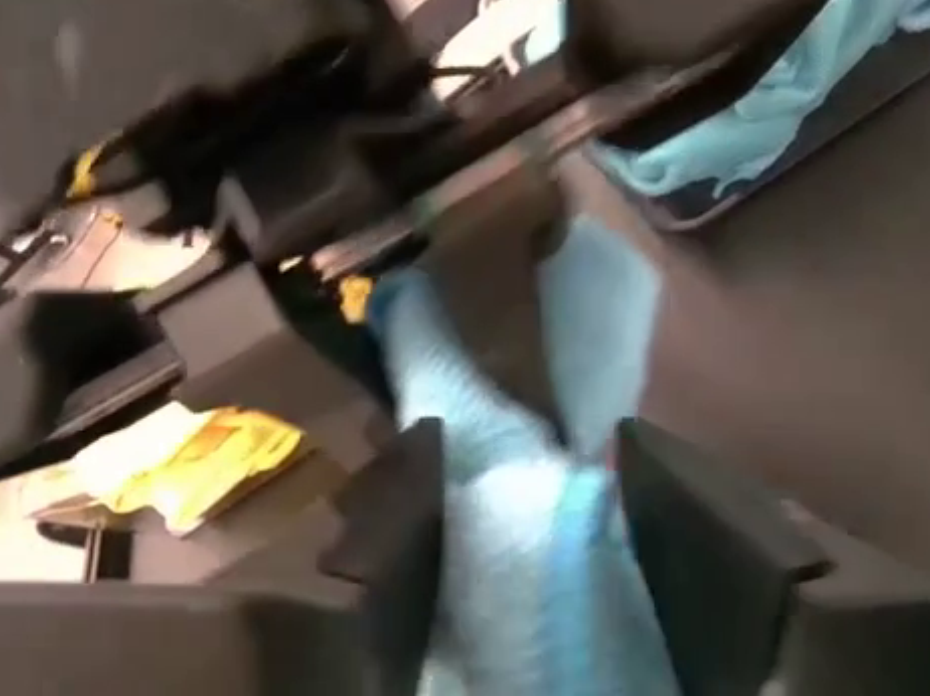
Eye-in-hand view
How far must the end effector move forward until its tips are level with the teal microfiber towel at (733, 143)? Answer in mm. 221 mm.
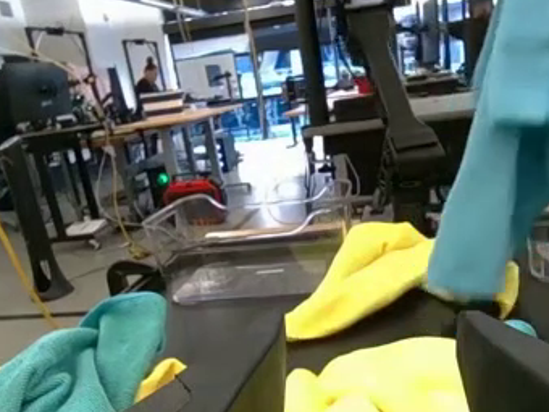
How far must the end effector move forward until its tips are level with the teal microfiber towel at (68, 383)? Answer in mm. 191 mm.
